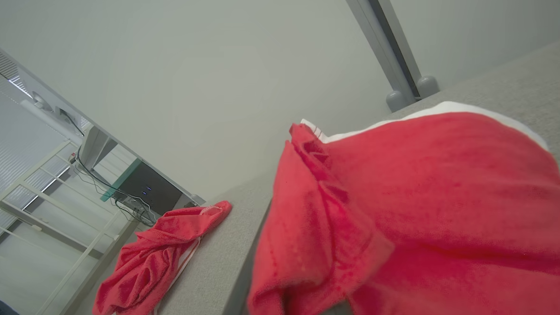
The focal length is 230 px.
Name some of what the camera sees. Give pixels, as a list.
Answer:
- red cloth [432, 201]

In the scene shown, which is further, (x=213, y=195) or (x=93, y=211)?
(x=93, y=211)

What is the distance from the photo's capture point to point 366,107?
0.618 m

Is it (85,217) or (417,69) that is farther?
(85,217)

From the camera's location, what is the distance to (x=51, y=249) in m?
2.022

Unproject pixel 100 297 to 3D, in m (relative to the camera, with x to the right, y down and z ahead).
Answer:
(-0.256, 0.199, 0.314)

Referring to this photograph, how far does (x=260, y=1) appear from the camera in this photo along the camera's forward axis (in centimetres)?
52.6

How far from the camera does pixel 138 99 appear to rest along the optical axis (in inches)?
31.69

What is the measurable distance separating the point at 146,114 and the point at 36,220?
84.22 inches

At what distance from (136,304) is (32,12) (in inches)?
35.43

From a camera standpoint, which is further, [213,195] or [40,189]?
[40,189]

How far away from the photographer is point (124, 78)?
76.1 centimetres

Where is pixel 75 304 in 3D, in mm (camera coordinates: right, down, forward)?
(-1912, 1364, 2031)

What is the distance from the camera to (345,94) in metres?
0.611

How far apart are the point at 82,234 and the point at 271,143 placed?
96.69 inches

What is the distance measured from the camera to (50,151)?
216.2 cm

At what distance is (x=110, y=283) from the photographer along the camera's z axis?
0.321 meters

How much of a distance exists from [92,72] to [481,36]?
3.459 ft
